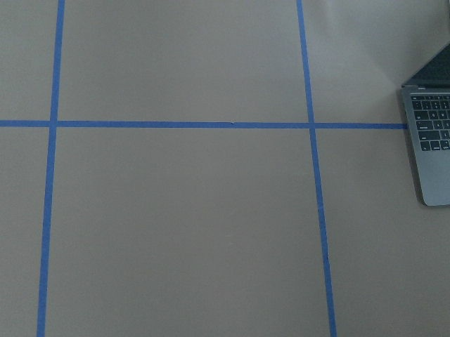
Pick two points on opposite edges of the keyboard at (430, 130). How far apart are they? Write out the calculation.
Actual size ≈ 10.2 cm
Edges: (430, 95), (430, 150)
Size in pixels = 150 - 95 = 55 px
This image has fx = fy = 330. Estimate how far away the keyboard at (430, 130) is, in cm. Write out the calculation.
Depth = focal length * actual size / size in pixels = 330 * 10.2 / 55 = 61.2 cm
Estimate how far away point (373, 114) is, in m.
0.563
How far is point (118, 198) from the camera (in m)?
0.473
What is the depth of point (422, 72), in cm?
54.0
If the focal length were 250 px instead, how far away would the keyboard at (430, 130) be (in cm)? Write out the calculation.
Depth = focal length * actual size / size in pixels = 250 * 10.2 / 55 = 46.4 cm
